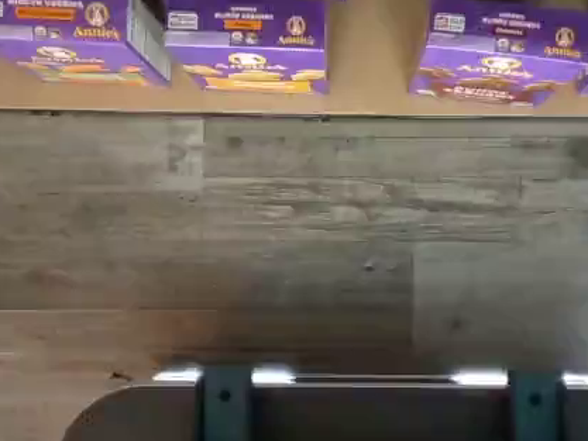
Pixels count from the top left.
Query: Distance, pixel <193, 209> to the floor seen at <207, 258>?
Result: 5.9 cm
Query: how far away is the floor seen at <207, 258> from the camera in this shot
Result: 98.4 cm
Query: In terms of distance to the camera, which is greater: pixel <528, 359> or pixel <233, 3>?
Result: pixel <528, 359>
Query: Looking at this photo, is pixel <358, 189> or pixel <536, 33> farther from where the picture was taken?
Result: pixel <358, 189>
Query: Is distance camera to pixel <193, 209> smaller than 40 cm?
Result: no
